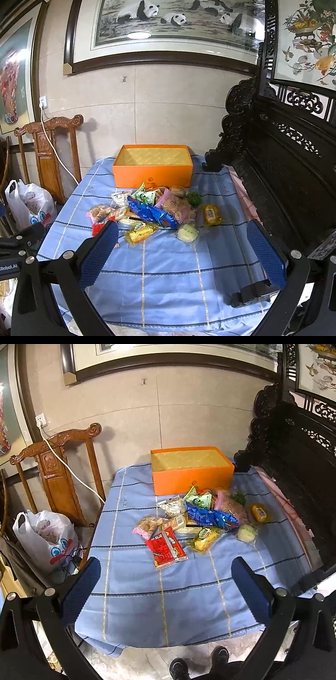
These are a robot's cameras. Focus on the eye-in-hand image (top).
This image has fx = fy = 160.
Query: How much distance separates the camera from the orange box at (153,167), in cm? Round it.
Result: The orange box at (153,167) sits 63 cm from the camera.
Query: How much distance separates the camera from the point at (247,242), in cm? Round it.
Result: The point at (247,242) sits 44 cm from the camera.
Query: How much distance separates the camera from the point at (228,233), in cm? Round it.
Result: The point at (228,233) sits 48 cm from the camera.
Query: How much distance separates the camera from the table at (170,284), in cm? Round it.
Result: The table at (170,284) sits 34 cm from the camera.
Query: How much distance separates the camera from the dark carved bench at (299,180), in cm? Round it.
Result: The dark carved bench at (299,180) sits 34 cm from the camera.
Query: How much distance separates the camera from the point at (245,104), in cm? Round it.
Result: The point at (245,104) sits 62 cm from the camera.
